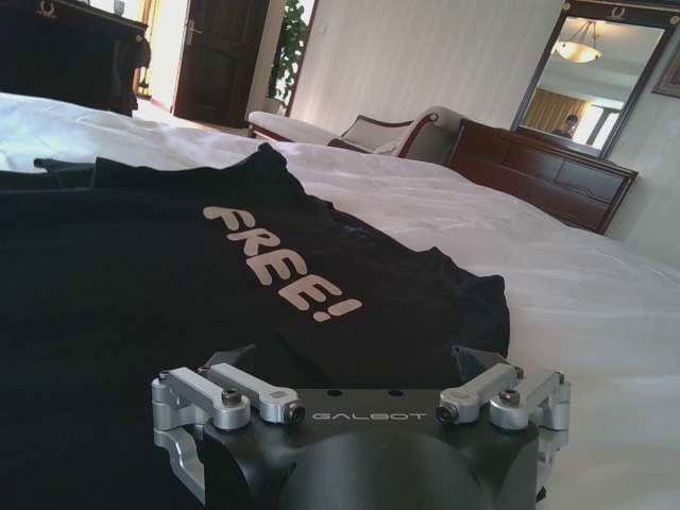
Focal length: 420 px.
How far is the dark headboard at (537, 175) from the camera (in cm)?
267.6
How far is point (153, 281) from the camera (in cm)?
29.8
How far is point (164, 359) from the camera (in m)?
0.241
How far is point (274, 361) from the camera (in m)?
0.269
